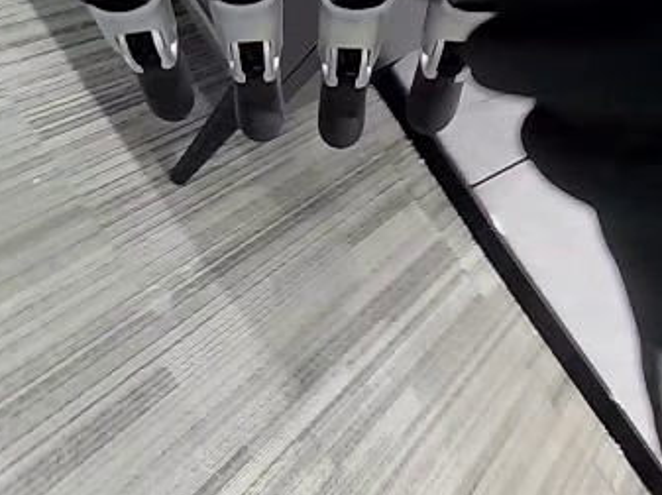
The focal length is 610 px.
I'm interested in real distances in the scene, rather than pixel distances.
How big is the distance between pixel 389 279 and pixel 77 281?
44.2 centimetres

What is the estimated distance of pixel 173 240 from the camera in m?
0.752

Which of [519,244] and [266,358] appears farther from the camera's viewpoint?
[519,244]

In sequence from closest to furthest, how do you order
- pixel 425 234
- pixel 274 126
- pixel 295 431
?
pixel 274 126 → pixel 295 431 → pixel 425 234

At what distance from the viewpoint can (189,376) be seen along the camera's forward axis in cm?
71.2

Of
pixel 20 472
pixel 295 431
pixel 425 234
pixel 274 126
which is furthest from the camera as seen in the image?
pixel 425 234

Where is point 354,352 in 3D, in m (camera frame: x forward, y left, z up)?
(0.849, -0.031, -0.141)

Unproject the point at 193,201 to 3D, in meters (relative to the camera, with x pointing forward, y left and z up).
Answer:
(0.782, 0.176, 0.059)

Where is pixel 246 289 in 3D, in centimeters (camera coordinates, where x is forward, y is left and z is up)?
(78.6, 10.8, -5.3)

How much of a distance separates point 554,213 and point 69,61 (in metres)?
0.721

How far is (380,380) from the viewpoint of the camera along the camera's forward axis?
858mm

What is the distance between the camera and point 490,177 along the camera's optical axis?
99.6 centimetres

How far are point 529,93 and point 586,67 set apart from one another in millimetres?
12

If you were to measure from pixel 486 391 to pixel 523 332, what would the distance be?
14.8 cm

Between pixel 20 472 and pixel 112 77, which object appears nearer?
pixel 20 472

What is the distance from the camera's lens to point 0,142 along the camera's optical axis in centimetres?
67.4

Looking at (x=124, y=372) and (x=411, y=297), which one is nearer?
(x=124, y=372)

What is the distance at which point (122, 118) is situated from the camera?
30.10 inches

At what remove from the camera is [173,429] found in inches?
26.99

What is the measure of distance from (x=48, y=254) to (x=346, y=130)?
1.874 ft

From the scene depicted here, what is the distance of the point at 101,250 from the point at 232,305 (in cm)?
17.1

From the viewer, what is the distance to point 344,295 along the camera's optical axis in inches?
34.23

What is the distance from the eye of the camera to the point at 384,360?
0.874 m
